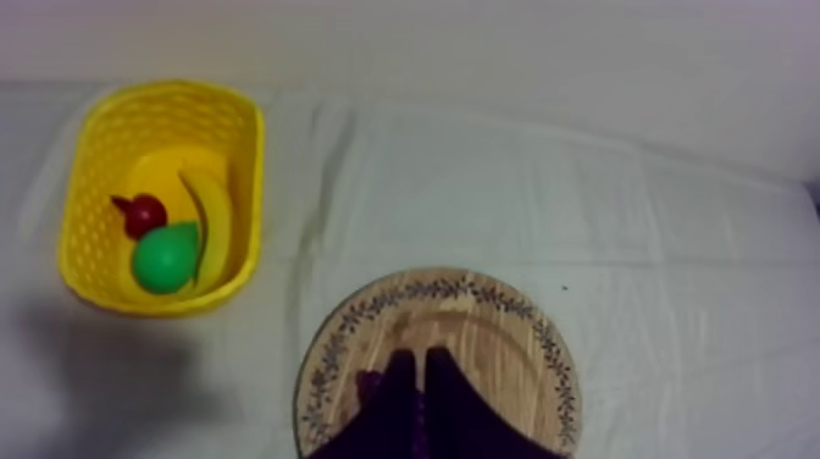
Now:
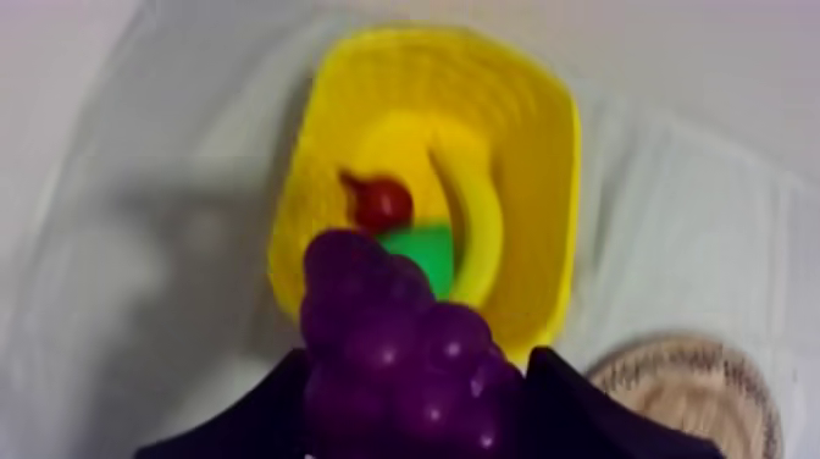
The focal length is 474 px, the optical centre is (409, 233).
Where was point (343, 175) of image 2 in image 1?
[114, 199]
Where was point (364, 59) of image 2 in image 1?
[115, 115]
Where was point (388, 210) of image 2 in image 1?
[146, 218]
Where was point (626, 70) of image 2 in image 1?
[335, 72]
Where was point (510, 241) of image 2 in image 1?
[236, 222]
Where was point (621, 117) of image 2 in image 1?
[338, 111]
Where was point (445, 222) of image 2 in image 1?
[193, 221]
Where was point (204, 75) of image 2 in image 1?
[22, 151]
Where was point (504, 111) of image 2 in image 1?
[223, 129]
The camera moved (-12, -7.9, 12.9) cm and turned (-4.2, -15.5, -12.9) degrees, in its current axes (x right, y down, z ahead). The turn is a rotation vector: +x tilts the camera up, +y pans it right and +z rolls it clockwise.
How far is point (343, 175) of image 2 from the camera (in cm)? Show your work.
In image 1: (114, 199)
Lens distortion: too large to triangulate
Depth ≈ 38.3 cm
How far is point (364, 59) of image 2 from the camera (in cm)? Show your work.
In image 1: (115, 115)
Lens distortion: too large to triangulate
Depth ≈ 35.2 cm
